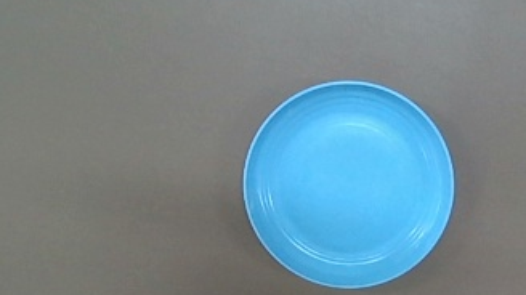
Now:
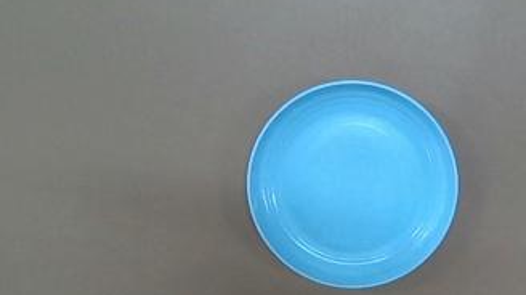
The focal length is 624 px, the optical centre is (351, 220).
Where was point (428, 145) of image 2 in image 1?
[424, 144]
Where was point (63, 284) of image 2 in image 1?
[61, 286]
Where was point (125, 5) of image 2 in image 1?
[121, 8]
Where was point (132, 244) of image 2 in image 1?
[129, 246]
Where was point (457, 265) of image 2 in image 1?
[454, 264]
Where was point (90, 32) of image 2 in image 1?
[86, 35]
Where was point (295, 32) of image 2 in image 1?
[291, 33]
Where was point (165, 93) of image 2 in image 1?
[162, 95]
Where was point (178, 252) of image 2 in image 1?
[176, 253]
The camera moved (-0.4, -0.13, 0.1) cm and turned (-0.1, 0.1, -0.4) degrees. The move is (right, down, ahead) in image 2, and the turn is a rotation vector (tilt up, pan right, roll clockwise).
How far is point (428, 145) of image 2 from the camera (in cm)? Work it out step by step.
Match in image 1: (424, 144)
Lens distortion: small
Corrected for the turn = (424, 144) rotated by (0.1, -0.1, 0.4) degrees = (423, 143)
Parallax in x = 423 - 428 = -5 px, too small to triangulate
Estimated depth ≈ 58.5 cm
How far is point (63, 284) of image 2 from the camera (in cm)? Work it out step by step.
Match in image 1: (61, 286)
Lens distortion: small
Corrected for the turn = (61, 286) rotated by (0.1, -0.1, 0.4) degrees = (59, 283)
Parallax in x = 59 - 63 = -4 px, too small to triangulate
Estimated depth ≈ 63.1 cm
